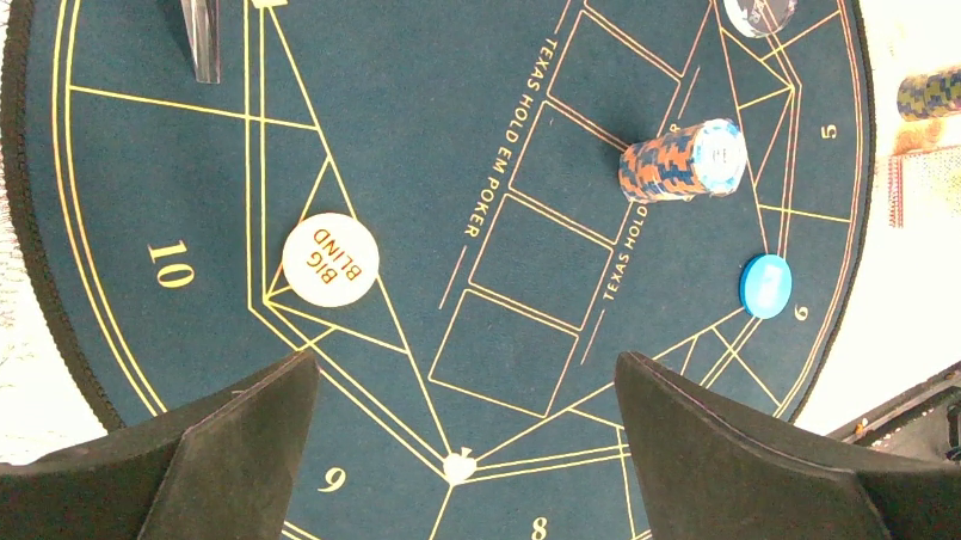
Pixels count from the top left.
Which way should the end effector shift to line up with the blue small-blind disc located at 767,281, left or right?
right
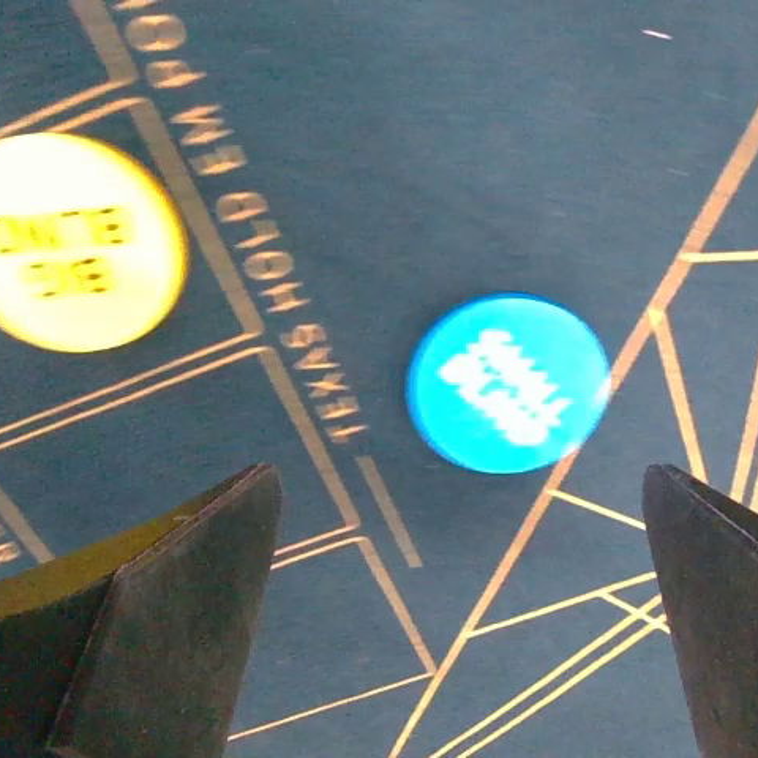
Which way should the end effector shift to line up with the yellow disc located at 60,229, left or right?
left
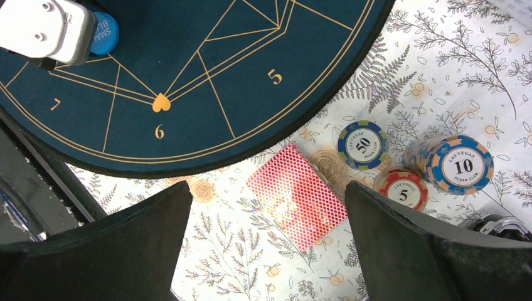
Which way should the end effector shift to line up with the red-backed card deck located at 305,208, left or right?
right
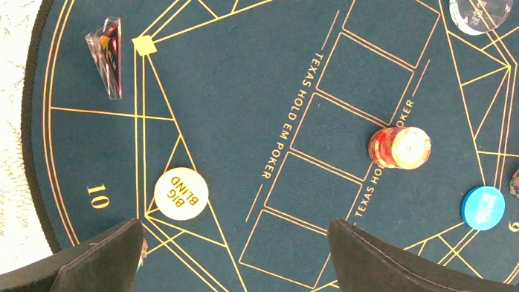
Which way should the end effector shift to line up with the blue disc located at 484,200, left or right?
right
